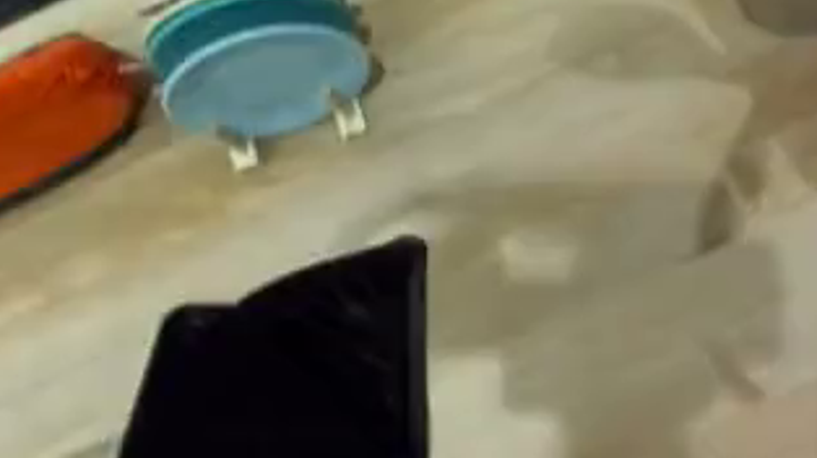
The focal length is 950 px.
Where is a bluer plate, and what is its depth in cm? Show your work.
Location: (253, 84)
Opposite edges: (161, 93), (368, 70)
Span in the image = √((368 - 161)² + (93 - 70)²) = 208 px
Actual span ≈ 11.3 cm
Distance = focal length × actual span / span in the image = 950 × 11.3 / 208 = 51.6 cm
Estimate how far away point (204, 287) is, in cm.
57.9
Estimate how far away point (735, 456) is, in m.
0.534
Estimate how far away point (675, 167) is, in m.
0.561
